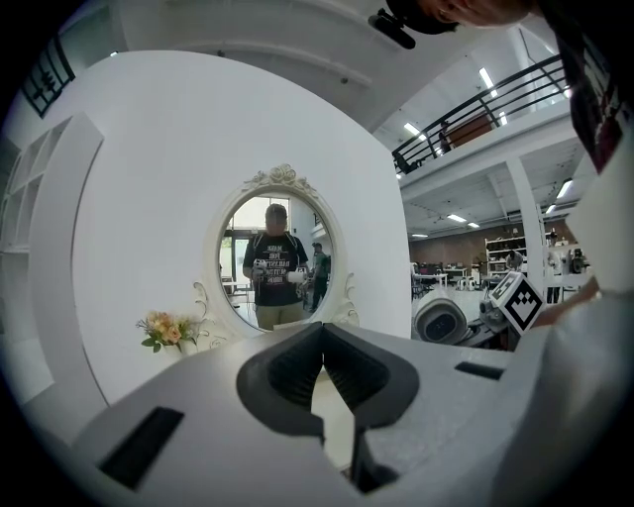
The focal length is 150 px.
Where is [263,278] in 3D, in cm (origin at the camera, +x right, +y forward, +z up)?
(-20.5, 53.0, -10.4)

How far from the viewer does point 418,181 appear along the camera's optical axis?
8.330 ft

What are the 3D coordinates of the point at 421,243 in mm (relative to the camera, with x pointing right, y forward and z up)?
(4348, 5571, 326)

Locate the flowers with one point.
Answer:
(167, 330)

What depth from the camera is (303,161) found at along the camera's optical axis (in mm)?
599

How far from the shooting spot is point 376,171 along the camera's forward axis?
2.695 feet

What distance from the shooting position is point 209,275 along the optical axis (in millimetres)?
424

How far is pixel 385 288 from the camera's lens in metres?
0.739

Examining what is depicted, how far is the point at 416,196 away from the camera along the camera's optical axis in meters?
2.684

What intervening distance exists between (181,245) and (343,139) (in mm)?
923

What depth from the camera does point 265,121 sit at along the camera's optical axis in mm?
542

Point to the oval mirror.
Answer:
[276,262]

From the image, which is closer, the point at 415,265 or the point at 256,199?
the point at 256,199

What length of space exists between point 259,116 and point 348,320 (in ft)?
3.363

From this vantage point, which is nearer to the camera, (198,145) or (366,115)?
(198,145)

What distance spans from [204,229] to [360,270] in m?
0.643

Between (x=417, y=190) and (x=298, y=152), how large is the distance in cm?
303.3

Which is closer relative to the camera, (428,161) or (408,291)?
(408,291)

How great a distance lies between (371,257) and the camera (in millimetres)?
712
